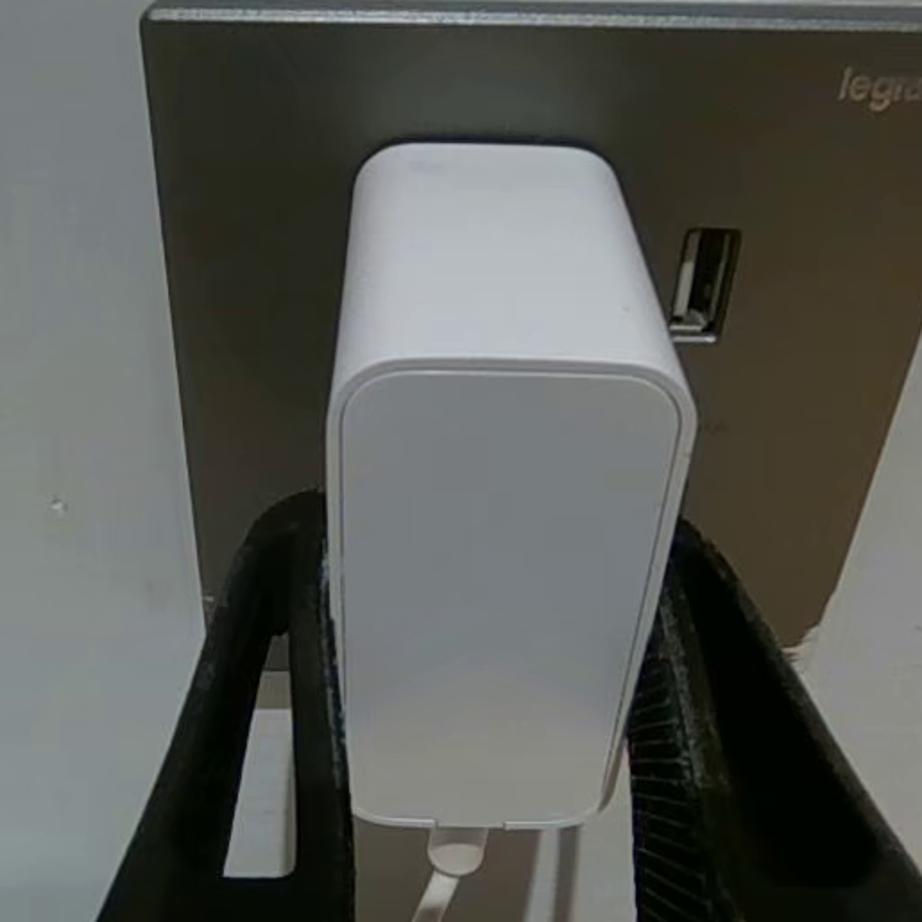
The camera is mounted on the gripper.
**Question:** To pick up the white adapter, how wide is it across?
**Answer:** 3 centimetres

**Question:** length the white adapter please
a. 2 centimetres b. 5 centimetres c. 7 centimetres d. 3 centimetres
**Answer:** c

**Question:** Measure the white adapter near x=512, y=400 to the grey wall socket near x=783, y=119, straight line.
a. 6 centimetres b. 12 centimetres
**Answer:** a

**Question:** Distance of the white adapter from the lens?
a. 9 centimetres b. 4 centimetres
**Answer:** a

